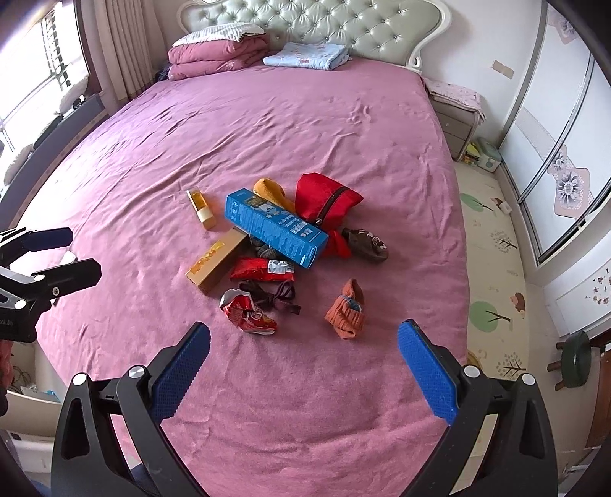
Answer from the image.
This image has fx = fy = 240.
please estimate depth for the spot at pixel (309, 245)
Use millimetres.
about 331 mm
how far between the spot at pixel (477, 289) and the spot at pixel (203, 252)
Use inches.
about 45.6 in
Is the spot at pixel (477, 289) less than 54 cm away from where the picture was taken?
no
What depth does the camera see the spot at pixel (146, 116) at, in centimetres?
about 82.1 cm
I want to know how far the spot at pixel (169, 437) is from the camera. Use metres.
about 0.234 m
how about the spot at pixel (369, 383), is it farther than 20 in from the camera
no
